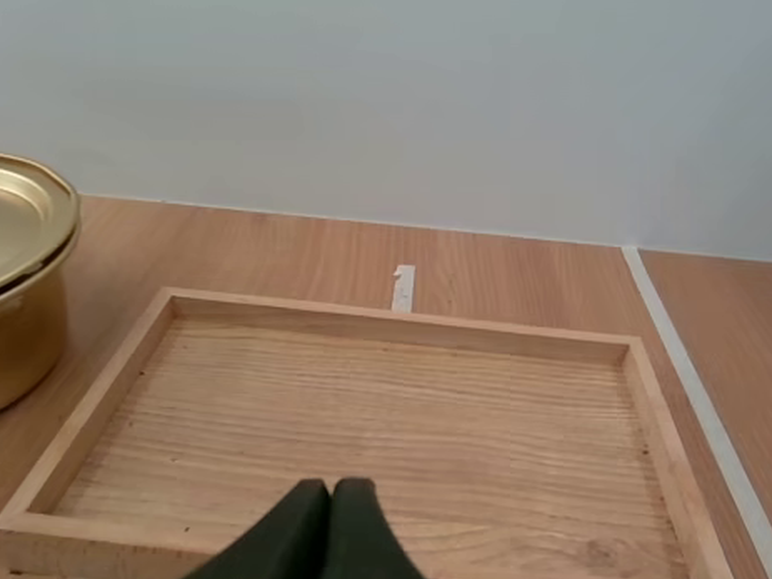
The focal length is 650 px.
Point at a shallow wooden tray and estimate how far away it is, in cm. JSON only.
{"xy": [421, 417], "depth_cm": 30.7}
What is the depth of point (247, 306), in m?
0.346
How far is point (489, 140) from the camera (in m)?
0.446
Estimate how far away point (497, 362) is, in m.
0.346
